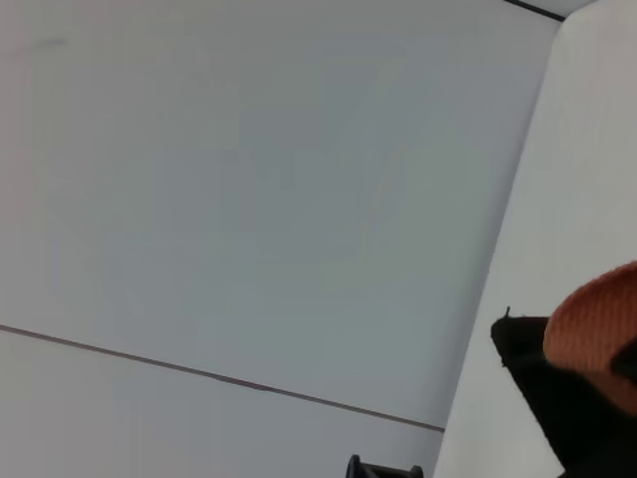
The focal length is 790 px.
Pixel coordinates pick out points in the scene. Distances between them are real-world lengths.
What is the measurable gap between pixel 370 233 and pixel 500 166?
0.138 meters

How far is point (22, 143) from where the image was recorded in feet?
2.100

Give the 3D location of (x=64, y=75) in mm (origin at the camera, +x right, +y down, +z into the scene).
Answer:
(-205, -133, 642)

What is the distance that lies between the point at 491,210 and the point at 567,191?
9.5cm

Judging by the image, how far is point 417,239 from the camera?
0.715m

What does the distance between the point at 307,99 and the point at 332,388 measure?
25.7 cm

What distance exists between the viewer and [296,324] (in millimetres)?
699

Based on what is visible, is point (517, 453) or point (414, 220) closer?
point (517, 453)

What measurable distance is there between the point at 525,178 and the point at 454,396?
21.2 cm

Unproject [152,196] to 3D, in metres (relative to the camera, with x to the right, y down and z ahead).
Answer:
(-0.139, -0.036, 0.664)

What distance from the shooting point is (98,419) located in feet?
2.195

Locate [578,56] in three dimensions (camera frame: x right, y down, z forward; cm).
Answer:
(22.9, -16.0, 69.0)

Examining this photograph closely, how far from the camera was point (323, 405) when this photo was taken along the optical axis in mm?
709

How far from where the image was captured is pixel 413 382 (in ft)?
2.379

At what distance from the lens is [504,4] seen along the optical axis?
71.4 centimetres

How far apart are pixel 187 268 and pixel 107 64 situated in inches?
7.10

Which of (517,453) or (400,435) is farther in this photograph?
(400,435)

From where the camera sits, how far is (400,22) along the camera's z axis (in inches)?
27.37

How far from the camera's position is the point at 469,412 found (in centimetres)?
70.9

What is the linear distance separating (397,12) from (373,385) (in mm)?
335
